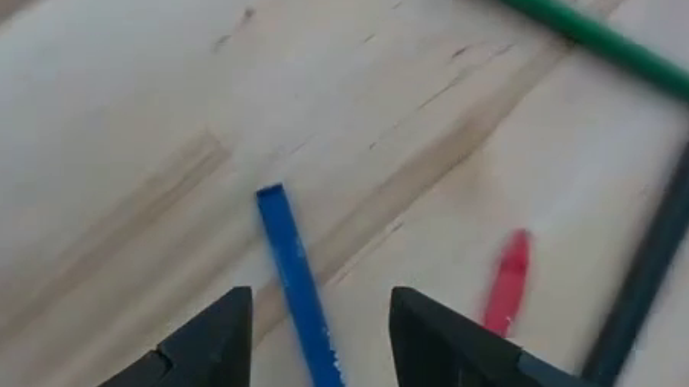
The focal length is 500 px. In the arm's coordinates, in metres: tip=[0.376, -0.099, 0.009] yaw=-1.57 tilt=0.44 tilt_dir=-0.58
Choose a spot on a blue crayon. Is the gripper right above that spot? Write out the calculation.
Blue crayon: at (309, 328)
Spot straight below the gripper: (301, 300)
Gap right in the image ≈ 0.002 m
Gap up in the image ≈ -0.008 m
Image right, in the arm's axes = (cos(yaw), sin(yaw)) = (cos(-1.57), sin(-1.57)) = (0.001, -1.000)
Image up, in the arm's axes = (-sin(yaw), cos(yaw)) = (1.000, 0.001)
Move = gap right × image right + gap up × image up = 0.002 × (0.001, -1.000) + (-0.008) × (1.000, 0.001) = (-0.008, -0.002) m
Goal = tip + move = (0.376, -0.099) + (-0.008, -0.002) = (0.368, -0.101) m
Distance to move = √((-0.008)² + (-0.002)²) = 0.008 m
Lined up (within 0.02 m)? 0.008 < 0.02, so yes
